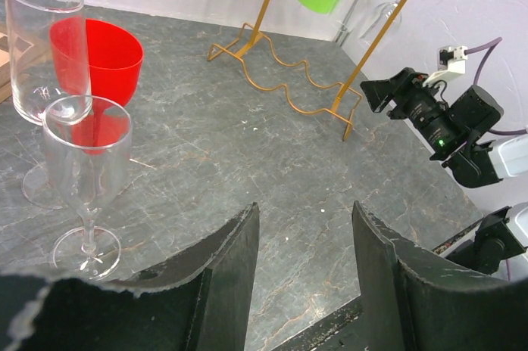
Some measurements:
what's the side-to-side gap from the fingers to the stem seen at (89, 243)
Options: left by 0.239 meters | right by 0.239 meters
left by 0.239 meters
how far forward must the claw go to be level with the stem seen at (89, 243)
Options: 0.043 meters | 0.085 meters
0.085 meters
